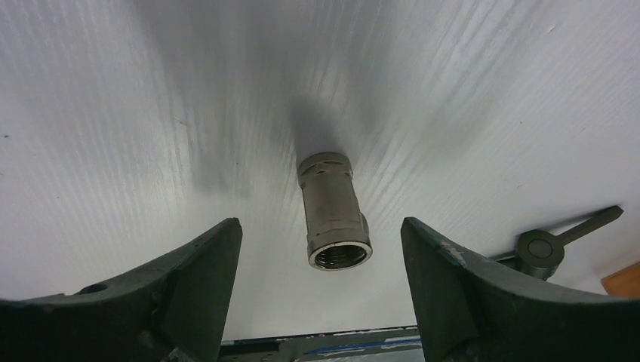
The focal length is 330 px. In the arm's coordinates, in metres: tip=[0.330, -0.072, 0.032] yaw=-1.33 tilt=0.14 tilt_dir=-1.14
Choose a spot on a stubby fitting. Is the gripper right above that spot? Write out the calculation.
Stubby fitting: pixel (339, 243)
Going straight down, the gripper lands at: (320, 222)
Error right in the picture ~ 0.004 m
Error up in the picture ~ 0.020 m (measured parallel to the ground, though from here the point appears below the landing spot)
Picture right, in the arm's axes = (cos(yaw), sin(yaw)) = (cos(-1.33), sin(-1.33)) = (0.238, -0.971)
Picture up, in the arm's axes = (-sin(yaw), cos(yaw)) = (0.971, 0.238)
Move = error right * picture right + error up * picture up = 0.004 * (0.238, -0.971) + 0.020 * (0.971, 0.238) = (0.020, 0.001) m
Goal = tip + move = (0.330, -0.072) + (0.020, 0.001) = (0.350, -0.071) m
Distance to move = sqrt(0.020**2 + 0.001**2) = 0.02002 m
Lined up (within 0.02 m)? 0.02002 >= 0.02, so no
